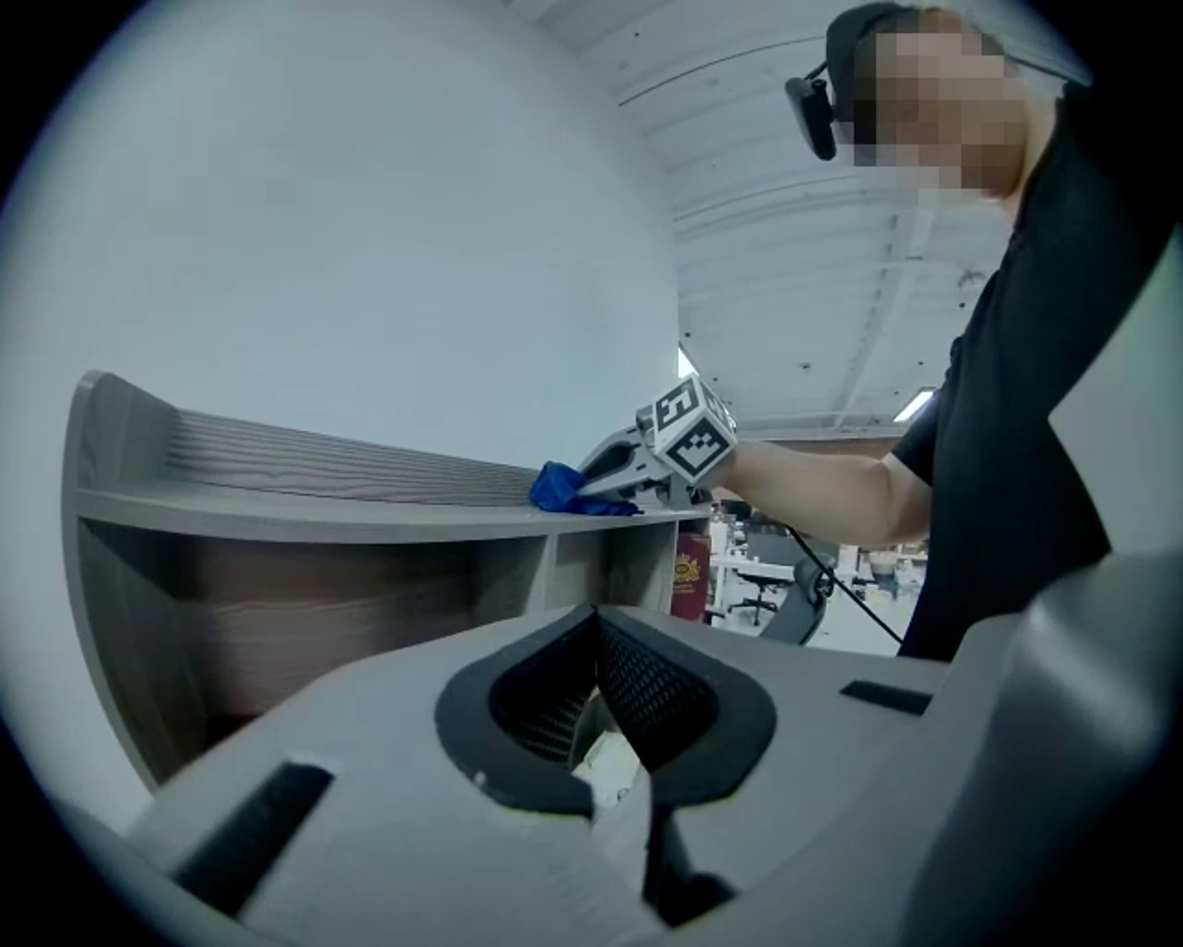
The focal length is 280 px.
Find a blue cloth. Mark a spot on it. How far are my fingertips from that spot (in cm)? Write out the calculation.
Where the fingertips would meet: at (612, 597), depth ≈ 11.0 cm
Blue cloth: at (557, 485), depth ≈ 33.0 cm
Forward = object depth − fingertip depth = 33.0 − 11.0 = 22.0 cm
Right of the fingertips ≈ -5.0 cm
Down from the fingertips ≈ -3.4 cm
Straight-line distance = √(forward² + right² + down²) = √(22.0² + (-5.0)² + (-3.4)²) = 22.8 cm
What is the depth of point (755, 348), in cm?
263.2
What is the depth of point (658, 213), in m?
0.86
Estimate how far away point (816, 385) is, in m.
3.06
